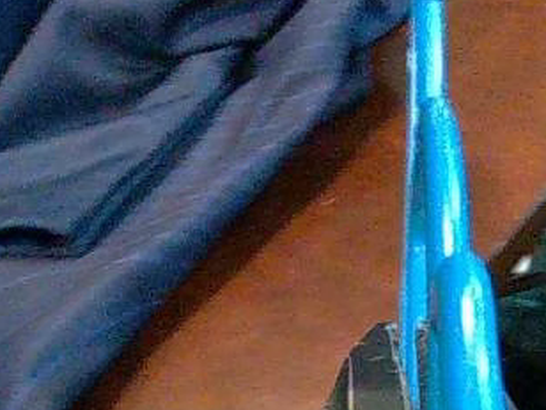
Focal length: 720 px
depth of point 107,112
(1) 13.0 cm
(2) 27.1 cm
(2) 27.1 cm
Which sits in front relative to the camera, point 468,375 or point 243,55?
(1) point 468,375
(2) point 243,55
(1) point 468,375
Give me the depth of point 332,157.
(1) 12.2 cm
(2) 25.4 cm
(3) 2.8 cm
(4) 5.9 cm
(2) 25.4 cm
